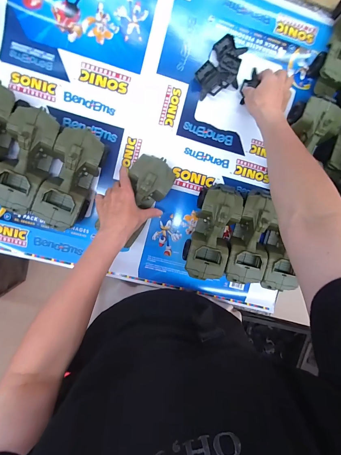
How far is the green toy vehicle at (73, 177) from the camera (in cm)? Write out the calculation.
Opposite edges: (88, 129), (52, 227)
Actual size ~ 19.7 cm
Size in the image = sqrt((88 - 52)**2 + (227 - 129)**2) = 104 px
Focal length ~ 240 px
Depth = focal length * actual size / size in the image = 240 * 19.7 / 104 = 45.5 cm
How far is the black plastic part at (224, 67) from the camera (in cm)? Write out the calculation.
Opposite edges: (235, 44), (199, 99)
Actual size ~ 12.9 cm
Size in the image = sqrt((235 - 199)**2 + (99 - 44)**2) = 66 px
Depth = focal length * actual size / size in the image = 240 * 12.9 / 66 = 46.9 cm
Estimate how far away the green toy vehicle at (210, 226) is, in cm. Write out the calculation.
Opposite edges: (225, 185), (202, 279)
Actual size ~ 19.8 cm
Size in the image = sqrt((225 - 202)**2 + (279 - 185)**2) = 97 px
Depth = focal length * actual size / size in the image = 240 * 19.8 / 97 = 49.0 cm
